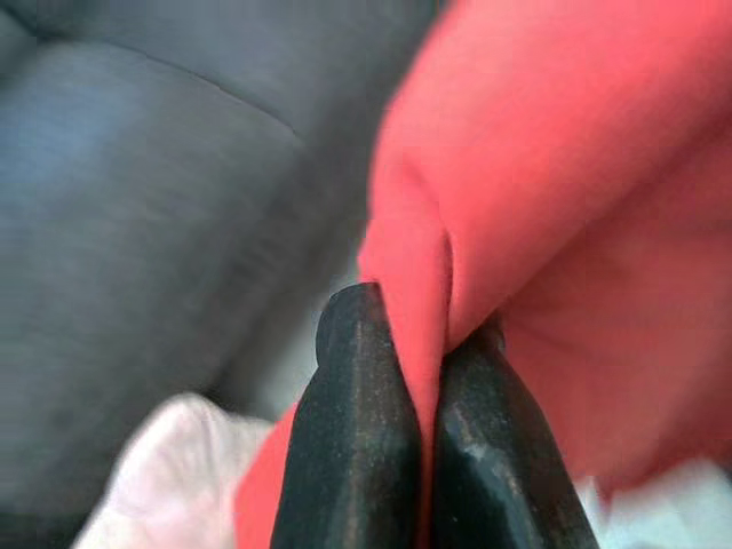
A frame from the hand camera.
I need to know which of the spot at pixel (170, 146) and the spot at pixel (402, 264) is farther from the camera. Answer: spot at pixel (170, 146)
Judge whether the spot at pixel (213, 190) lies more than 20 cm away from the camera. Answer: yep
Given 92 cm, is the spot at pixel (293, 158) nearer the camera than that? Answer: yep
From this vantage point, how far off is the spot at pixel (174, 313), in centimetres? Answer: 50.4
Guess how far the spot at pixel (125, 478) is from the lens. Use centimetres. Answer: 48.3
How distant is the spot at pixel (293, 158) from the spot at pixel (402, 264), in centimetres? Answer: 53.4
